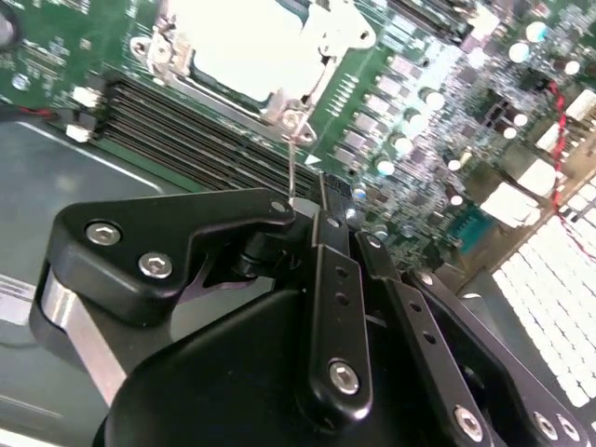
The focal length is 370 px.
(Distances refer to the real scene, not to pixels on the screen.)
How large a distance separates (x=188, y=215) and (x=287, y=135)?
0.116 m

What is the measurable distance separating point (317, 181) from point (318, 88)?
54 millimetres

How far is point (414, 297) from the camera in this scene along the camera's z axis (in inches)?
3.89

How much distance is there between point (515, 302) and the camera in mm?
173

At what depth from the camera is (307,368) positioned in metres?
0.064

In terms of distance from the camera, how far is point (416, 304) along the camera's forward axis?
0.314ft

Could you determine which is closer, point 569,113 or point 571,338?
point 571,338

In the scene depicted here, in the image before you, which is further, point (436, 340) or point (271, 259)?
point (271, 259)

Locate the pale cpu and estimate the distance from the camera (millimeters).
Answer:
(247, 46), 170 millimeters

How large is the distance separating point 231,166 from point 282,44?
0.070m

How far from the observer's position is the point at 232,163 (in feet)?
0.678

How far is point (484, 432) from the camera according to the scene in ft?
0.211

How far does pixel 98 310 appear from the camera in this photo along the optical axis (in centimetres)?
7.0

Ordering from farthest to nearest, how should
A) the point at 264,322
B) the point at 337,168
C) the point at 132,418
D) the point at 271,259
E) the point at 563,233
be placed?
the point at 337,168, the point at 563,233, the point at 271,259, the point at 264,322, the point at 132,418

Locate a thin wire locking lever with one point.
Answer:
(292, 166)

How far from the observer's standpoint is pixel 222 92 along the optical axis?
185mm

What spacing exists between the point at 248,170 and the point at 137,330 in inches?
5.75

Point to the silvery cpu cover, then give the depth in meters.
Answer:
[341,38], 0.169 meters

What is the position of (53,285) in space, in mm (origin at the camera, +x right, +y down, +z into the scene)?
(-48, 13, 72)

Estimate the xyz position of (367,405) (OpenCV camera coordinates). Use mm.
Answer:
(12, 31, 61)
